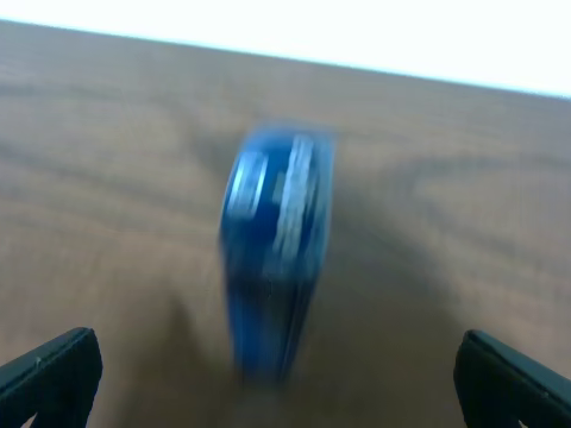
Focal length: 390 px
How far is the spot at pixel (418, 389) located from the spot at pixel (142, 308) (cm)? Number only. 10.5
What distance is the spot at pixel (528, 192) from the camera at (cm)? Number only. 19.6
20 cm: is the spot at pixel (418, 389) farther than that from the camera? No
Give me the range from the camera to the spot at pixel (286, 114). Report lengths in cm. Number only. 22.3
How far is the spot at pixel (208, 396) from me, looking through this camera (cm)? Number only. 12.9
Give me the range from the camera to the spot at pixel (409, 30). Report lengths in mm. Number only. 245
